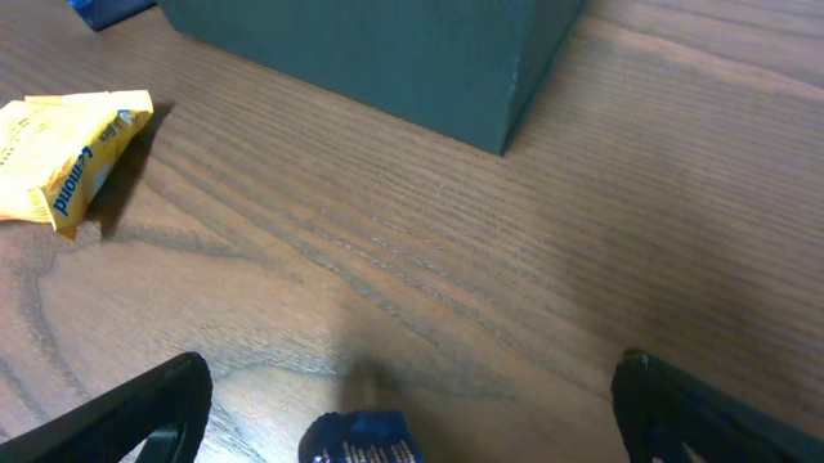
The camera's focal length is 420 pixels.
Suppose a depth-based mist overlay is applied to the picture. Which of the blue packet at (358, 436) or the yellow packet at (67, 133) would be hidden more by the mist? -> The yellow packet.
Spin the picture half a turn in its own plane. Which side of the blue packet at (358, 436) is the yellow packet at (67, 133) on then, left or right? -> Right.
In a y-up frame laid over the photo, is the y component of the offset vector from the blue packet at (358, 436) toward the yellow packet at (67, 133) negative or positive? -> Positive.
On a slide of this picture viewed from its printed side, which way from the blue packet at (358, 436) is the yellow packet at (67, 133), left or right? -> Left.
